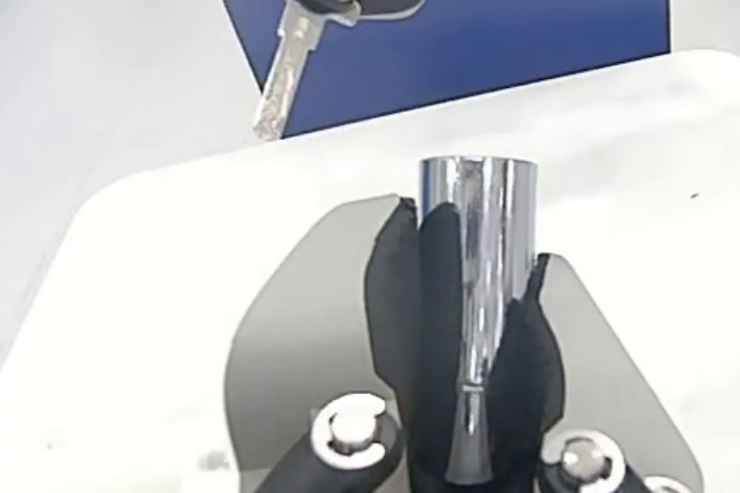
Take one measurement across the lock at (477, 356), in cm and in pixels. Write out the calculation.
Real span: about 5.1 cm
Edges: (477, 157), (477, 484)
Apparent span = 484 - 157 = 327 px
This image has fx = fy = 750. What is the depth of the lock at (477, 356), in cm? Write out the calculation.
Depth = focal length * real span / apparent span = 750 * 5.1 / 327 = 11.7 cm
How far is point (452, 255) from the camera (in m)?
0.116
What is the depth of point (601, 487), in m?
0.085
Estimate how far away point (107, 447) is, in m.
0.395
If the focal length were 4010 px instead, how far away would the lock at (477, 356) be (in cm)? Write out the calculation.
Depth = focal length * real span / apparent span = 4010 * 5.1 / 327 = 62.5 cm
